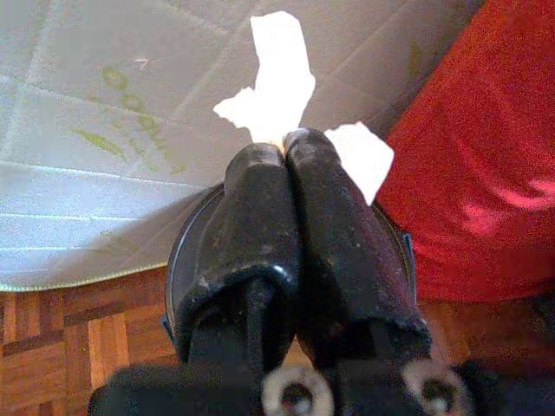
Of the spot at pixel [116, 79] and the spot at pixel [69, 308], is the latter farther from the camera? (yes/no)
Yes.
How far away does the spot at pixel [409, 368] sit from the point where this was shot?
6.0 cm.
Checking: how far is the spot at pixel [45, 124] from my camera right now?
28.1 cm.
